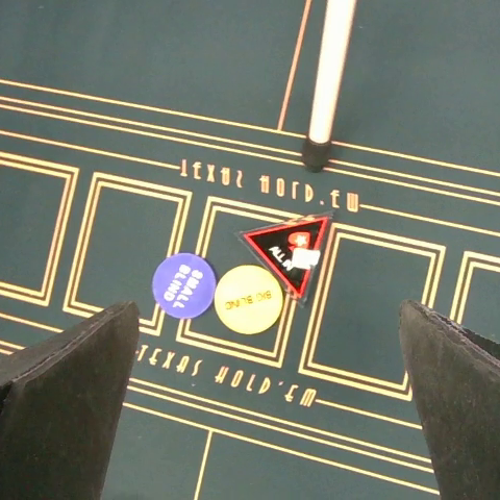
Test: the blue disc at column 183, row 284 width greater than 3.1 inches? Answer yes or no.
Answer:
No
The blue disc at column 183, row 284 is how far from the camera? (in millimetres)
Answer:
327
